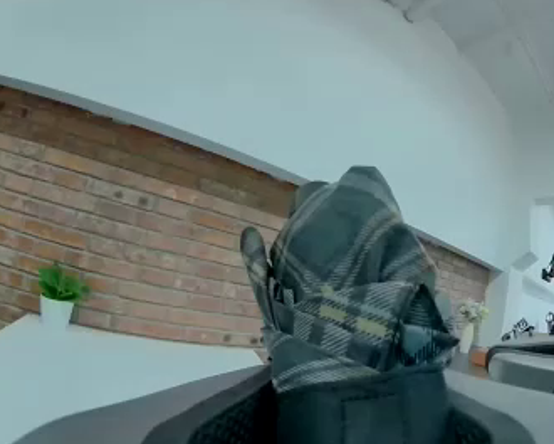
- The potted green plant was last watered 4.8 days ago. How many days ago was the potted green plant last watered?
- The potted green plant was last watered 4.8 days ago.
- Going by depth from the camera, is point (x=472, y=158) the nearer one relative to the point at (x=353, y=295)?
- no
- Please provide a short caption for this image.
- Plaid fabric before a brick wall
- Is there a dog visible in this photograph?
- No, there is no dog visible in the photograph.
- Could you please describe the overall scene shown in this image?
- A bundle of dark plaid fabric stands upright in the foreground, held close to the camera. Behind it is a wall with exposed red-brown brick below a smooth pale section. A green plant in a white pot stands on a white surface to the left, and pale flowers in a vase appear to the right.
